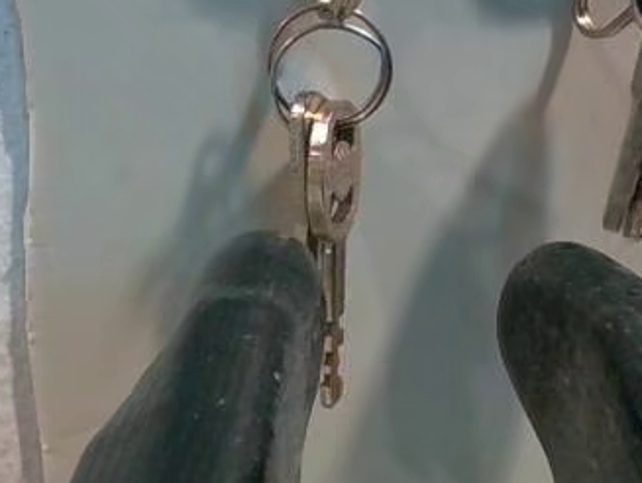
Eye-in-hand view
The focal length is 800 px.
What depth would a depth sensor at the camera report for pixel (x=456, y=419) in centimeters?
Answer: 18.4 cm.
How far from the camera would you say pixel (x=205, y=195) is in centimeters?
Answer: 14.3 cm.
What distance is there between pixel (x=317, y=79) and pixel (x=38, y=313) in centimeters?
Answer: 6.4 cm.
Let me know the depth of pixel (x=317, y=79). (in centimeters)
Answer: 14.2 cm.
